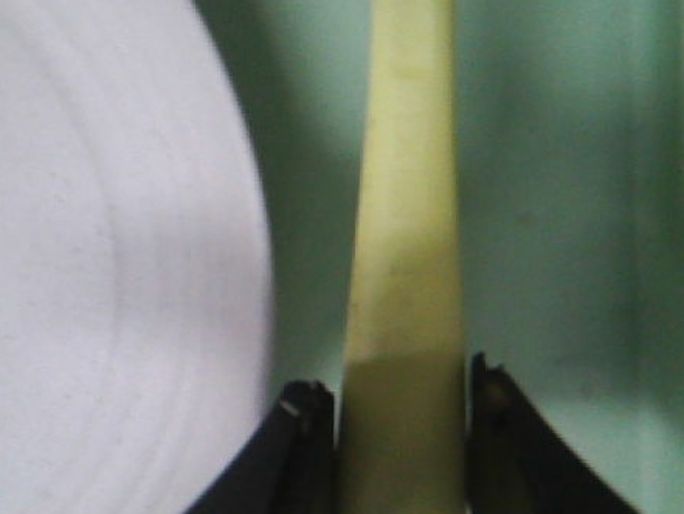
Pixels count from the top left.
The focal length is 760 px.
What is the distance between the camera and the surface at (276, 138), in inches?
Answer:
6.2 in.
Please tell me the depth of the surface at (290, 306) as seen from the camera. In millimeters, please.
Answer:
165 mm.
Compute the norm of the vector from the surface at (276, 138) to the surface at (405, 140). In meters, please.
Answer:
0.056 m.
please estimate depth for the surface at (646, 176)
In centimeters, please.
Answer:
15.4 cm.
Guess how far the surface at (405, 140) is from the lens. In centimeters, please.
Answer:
10.8 cm.
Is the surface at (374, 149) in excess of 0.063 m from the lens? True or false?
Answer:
True.
